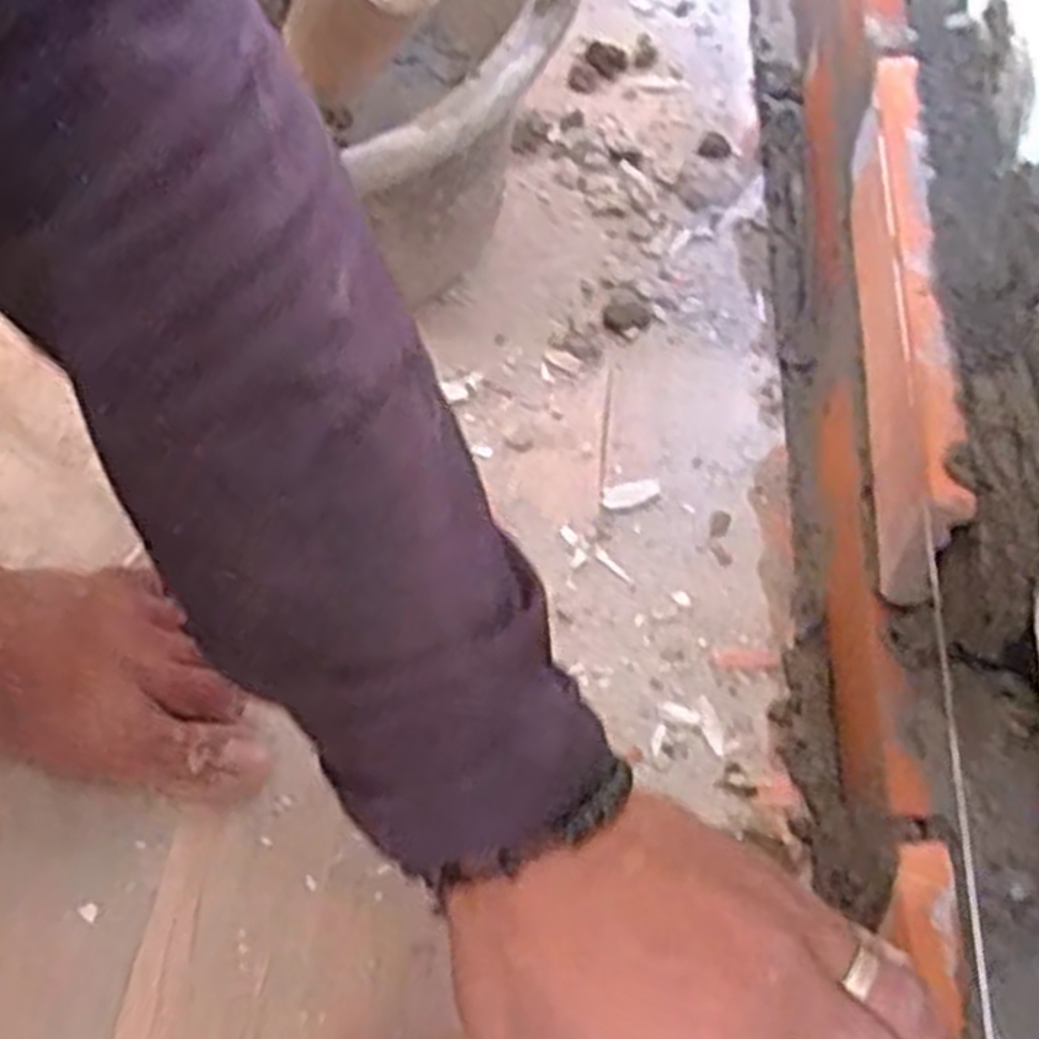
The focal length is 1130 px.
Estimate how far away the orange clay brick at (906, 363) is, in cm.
42.2
